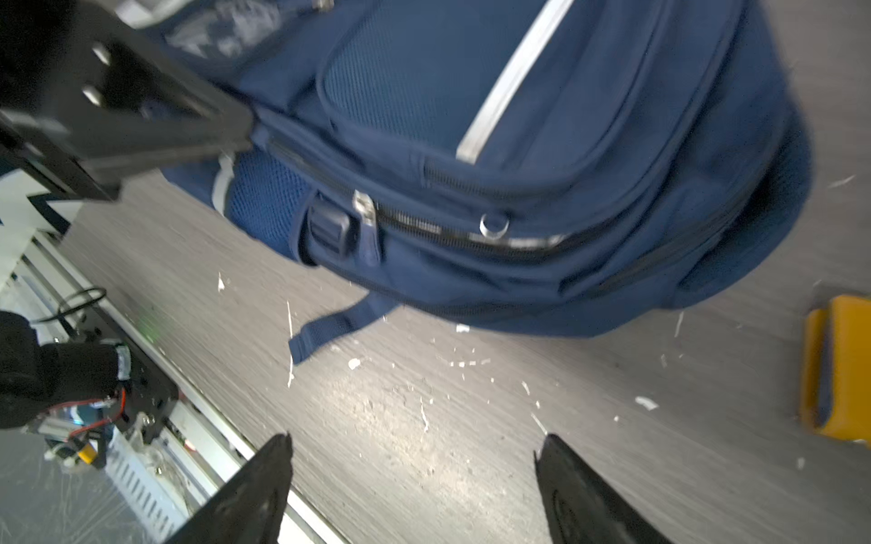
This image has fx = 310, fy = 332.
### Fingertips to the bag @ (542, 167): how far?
About 119 mm from the bag @ (542, 167).

